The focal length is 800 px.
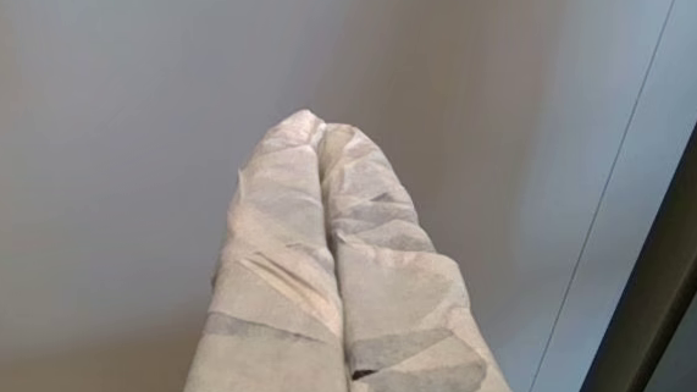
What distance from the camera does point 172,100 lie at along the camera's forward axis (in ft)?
1.248

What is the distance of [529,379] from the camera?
0.746 metres

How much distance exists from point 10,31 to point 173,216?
0.141m

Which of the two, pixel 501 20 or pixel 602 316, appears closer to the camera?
pixel 501 20

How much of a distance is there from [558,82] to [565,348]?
1.051ft

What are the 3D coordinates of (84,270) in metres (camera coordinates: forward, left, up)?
(0.421, 0.144, -0.040)

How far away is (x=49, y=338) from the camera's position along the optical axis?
0.440 m

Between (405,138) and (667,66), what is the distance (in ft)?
0.636

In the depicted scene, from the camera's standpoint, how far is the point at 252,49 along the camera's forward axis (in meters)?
0.384

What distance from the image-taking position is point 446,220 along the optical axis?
0.540 metres

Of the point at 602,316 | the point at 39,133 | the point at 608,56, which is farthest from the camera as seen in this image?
the point at 602,316

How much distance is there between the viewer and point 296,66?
40.3cm

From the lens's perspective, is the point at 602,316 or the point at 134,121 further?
the point at 602,316

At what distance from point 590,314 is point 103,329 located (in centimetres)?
43.8

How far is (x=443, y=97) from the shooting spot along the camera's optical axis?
0.467m

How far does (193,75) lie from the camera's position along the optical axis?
37.7 centimetres

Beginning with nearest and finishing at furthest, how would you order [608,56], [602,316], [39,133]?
[39,133], [608,56], [602,316]

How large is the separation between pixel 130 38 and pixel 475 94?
8.43 inches

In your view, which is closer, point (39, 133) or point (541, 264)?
point (39, 133)

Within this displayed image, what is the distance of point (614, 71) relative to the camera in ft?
1.716

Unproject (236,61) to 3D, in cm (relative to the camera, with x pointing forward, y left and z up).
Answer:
(38.4, 5.6, 6.5)

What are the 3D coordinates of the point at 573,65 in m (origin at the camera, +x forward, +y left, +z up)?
(0.501, -0.132, 0.079)

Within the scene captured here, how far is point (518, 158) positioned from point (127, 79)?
0.897 ft
